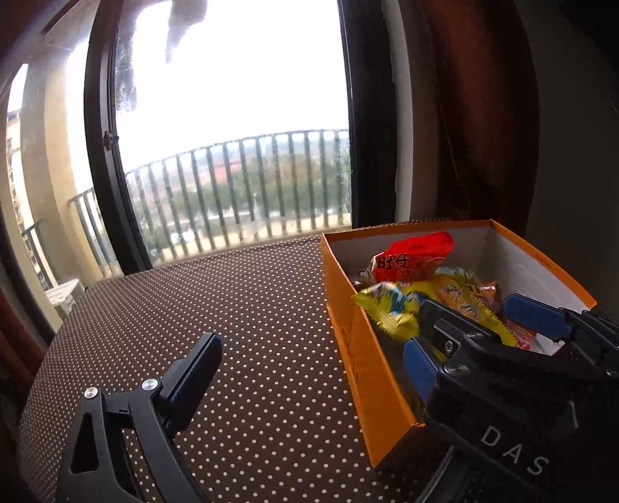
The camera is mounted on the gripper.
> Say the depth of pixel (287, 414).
approx. 21.0cm
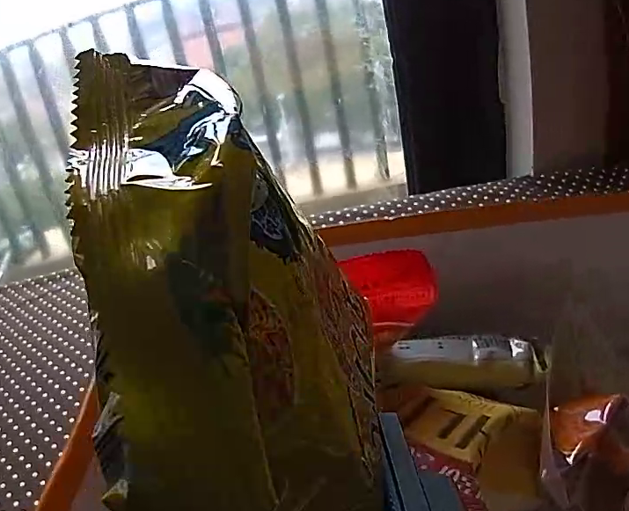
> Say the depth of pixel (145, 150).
approx. 7.6cm
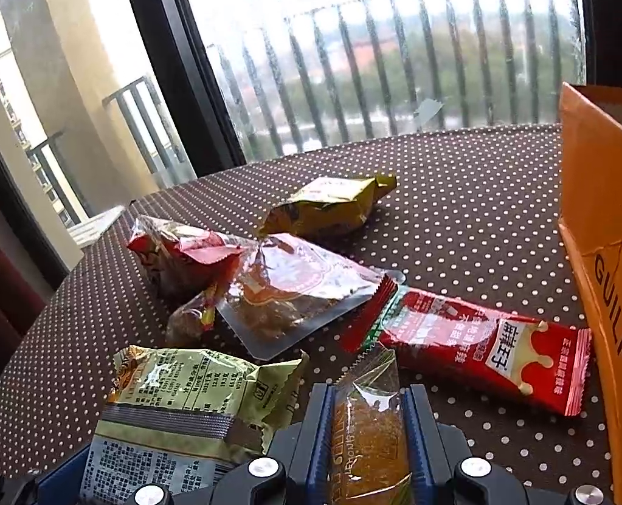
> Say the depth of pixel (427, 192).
approx. 33.6cm
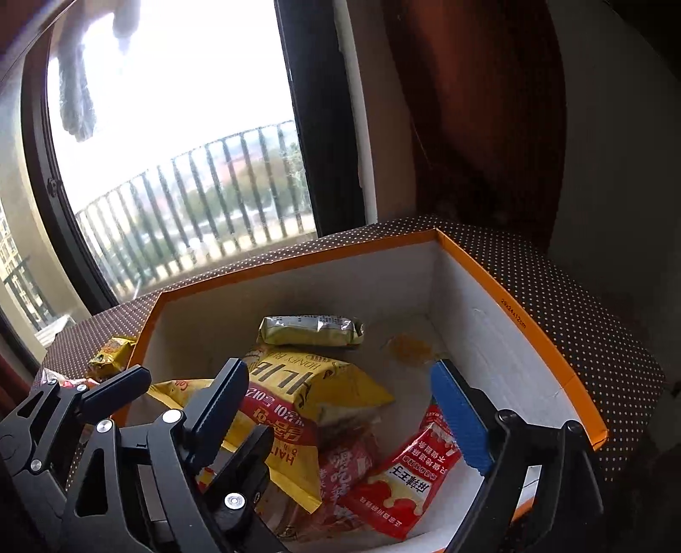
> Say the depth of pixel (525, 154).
approx. 32.9cm
